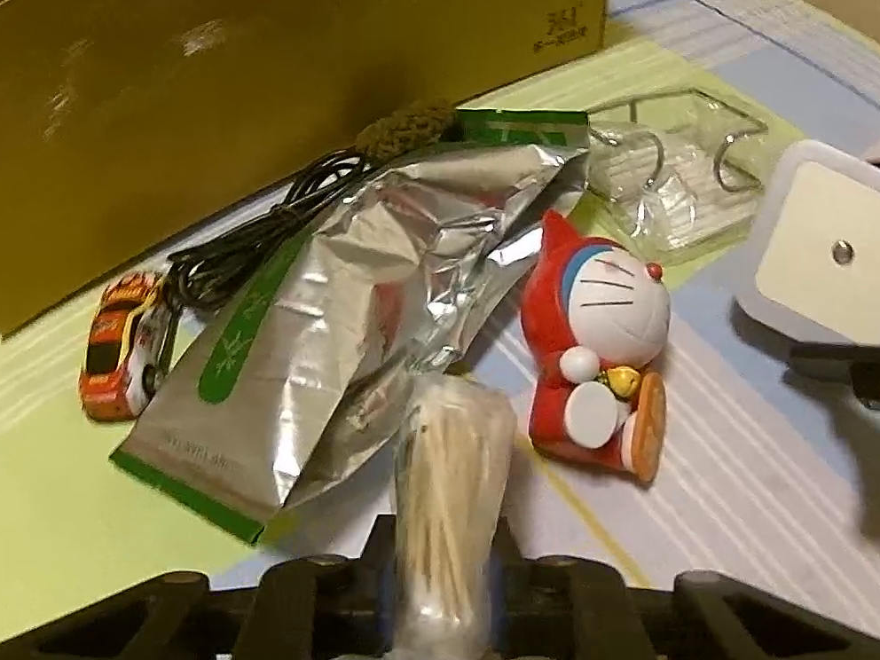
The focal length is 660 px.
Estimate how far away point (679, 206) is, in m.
0.24
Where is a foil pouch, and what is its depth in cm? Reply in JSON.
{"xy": [293, 387], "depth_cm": 17.2}
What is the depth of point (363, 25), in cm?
23.7
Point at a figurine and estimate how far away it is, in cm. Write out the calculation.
Pixel: (593, 302)
Endpoints: (589, 463), (598, 236)
Apparent size = sqrt((598 - 589)^2 + (463 - 236)^2) = 227 px
Real size ≈ 6.6 cm
Depth = focal length * real size / apparent size = 660 * 6.6 / 227 = 19.2 cm
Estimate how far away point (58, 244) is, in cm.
22.6
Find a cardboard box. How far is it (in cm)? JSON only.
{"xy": [154, 38], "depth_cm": 19.1}
